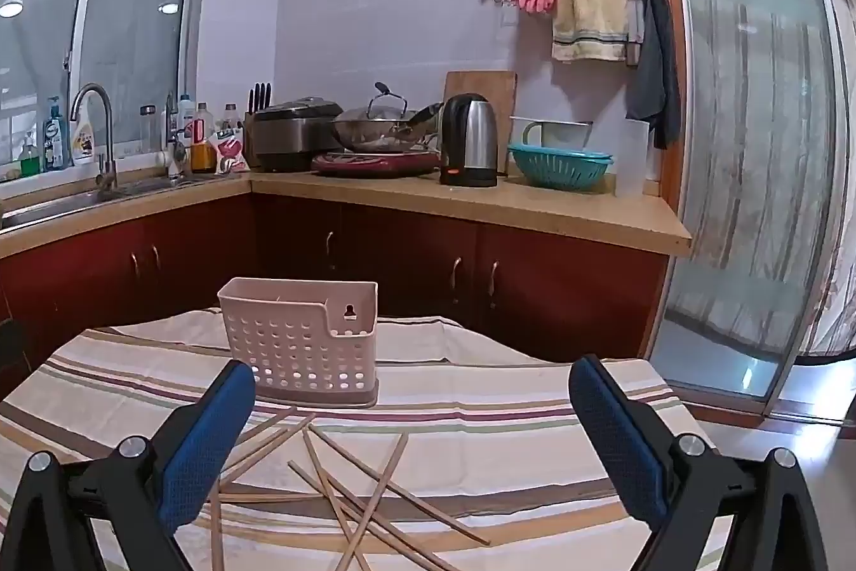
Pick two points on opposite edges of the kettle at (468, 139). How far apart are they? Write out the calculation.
True span: about 14.1 cm
Opposite edges: (439, 141), (497, 139)
Span in the image = sqrt((497 - 439)^2 + (141 - 139)^2) = 58 px
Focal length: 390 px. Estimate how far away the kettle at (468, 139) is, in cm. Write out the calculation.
Depth = focal length * true span / span in the image = 390 * 14.1 / 58 = 94.8 cm
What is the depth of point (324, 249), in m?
0.996
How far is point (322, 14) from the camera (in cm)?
145.9
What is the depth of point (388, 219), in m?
0.861
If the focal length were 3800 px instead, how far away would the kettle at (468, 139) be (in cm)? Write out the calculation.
Depth = focal length * true span / span in the image = 3800 * 14.1 / 58 = 923.8 cm
